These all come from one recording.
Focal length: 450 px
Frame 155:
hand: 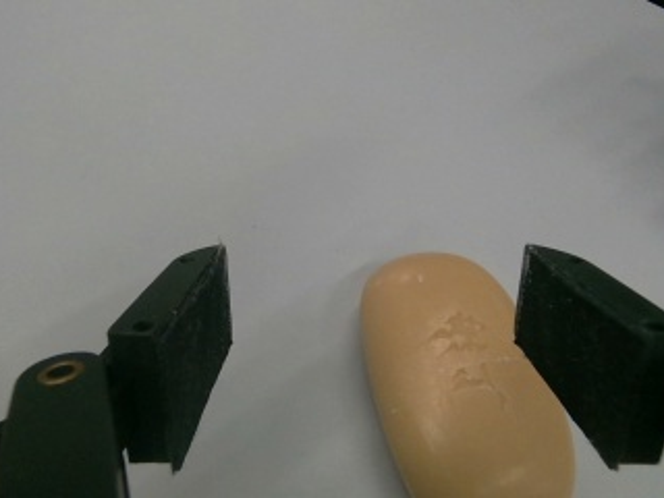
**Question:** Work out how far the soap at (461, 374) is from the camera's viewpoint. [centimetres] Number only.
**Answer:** 13.2

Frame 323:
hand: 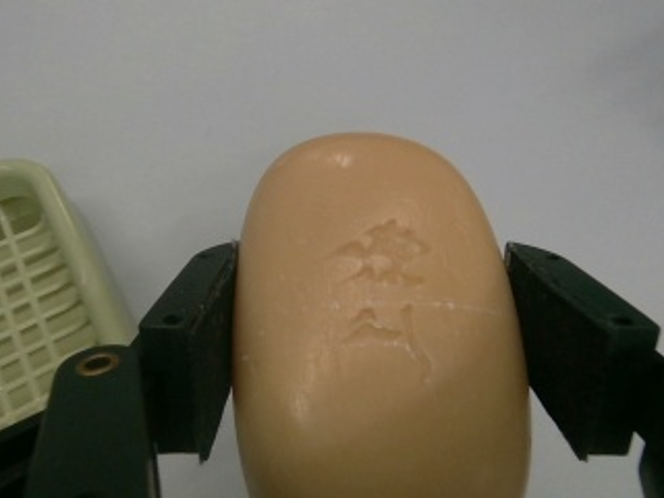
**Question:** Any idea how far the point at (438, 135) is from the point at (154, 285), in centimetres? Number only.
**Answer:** 16.3

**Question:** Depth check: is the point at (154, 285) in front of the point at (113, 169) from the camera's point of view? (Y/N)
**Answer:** Y

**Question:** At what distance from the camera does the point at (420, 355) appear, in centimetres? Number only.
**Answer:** 7.4

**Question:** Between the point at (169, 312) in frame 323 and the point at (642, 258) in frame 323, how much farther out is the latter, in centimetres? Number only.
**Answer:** 14.2

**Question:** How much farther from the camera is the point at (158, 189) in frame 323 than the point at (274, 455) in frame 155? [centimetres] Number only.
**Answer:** 7.2

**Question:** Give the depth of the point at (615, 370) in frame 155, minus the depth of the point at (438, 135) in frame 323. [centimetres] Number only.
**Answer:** -17.2

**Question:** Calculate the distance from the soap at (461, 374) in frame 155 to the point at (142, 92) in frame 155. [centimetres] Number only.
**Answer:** 20.5

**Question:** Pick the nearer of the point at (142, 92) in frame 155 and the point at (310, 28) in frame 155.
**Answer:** point at (142, 92) in frame 155

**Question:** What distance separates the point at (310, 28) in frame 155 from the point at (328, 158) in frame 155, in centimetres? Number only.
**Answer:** 11.4

